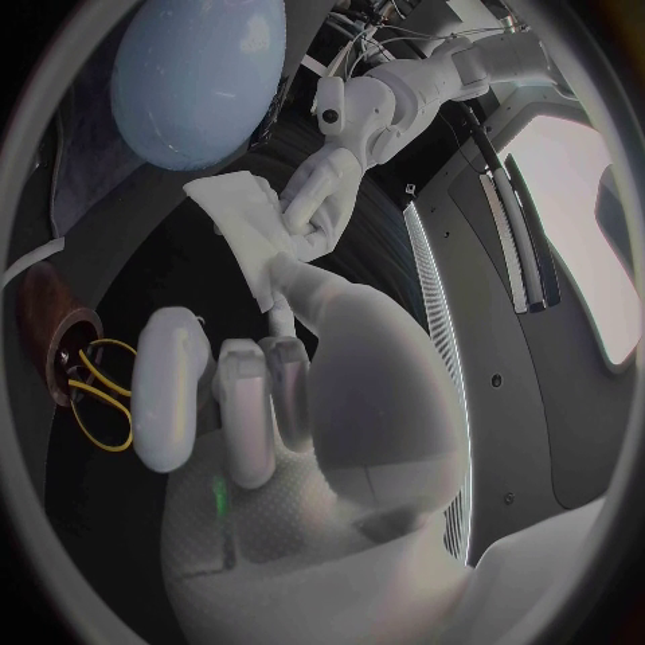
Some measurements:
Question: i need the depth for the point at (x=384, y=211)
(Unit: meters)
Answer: 2.121 m

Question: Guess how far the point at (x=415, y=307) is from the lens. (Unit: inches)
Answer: 60.6 in

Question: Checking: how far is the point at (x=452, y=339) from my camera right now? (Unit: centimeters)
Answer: 128.8 cm

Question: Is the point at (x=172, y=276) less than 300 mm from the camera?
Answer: no

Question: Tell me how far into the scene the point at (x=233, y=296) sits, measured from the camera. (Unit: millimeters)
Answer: 642 mm

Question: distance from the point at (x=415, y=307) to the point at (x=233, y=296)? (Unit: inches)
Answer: 60.2 in

